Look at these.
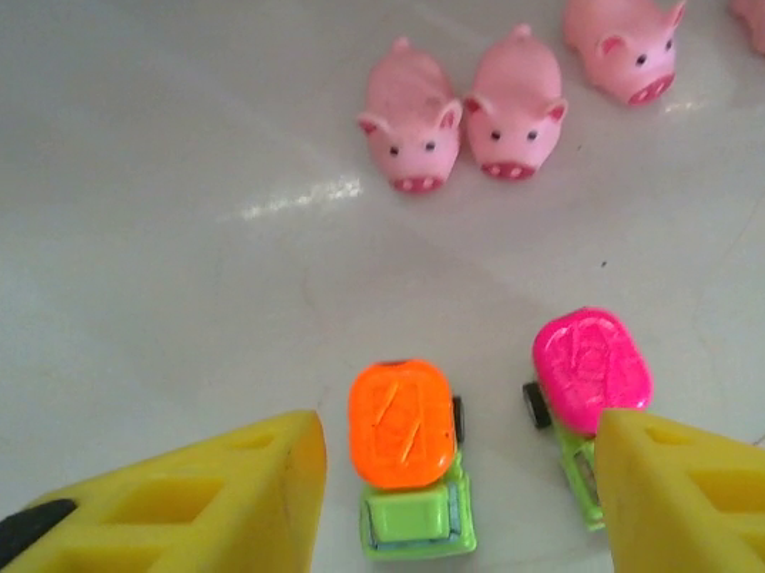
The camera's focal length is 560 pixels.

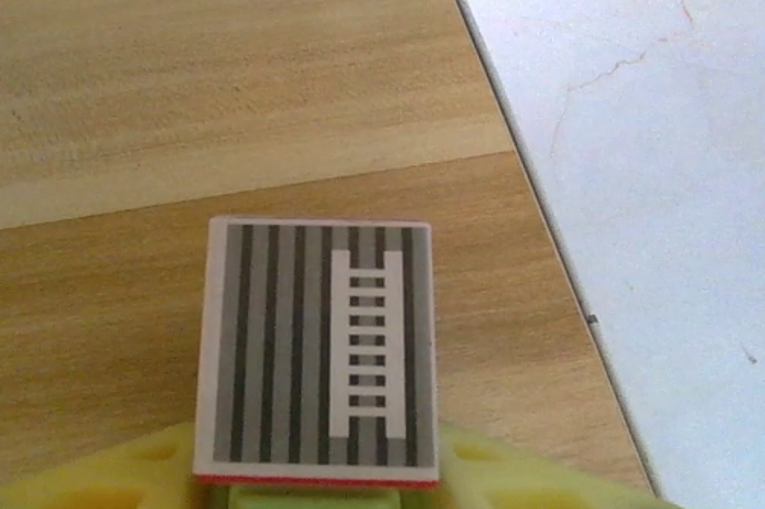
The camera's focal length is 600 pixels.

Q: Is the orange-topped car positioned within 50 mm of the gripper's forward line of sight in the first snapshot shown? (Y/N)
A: Y
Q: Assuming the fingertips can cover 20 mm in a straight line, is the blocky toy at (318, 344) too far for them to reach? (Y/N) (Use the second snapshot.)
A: Y
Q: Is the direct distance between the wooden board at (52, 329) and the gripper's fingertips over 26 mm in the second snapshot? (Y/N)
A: Y
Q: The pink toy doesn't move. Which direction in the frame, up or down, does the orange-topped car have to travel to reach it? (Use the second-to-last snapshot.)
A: up
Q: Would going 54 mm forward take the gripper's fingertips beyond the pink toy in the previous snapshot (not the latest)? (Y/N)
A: N
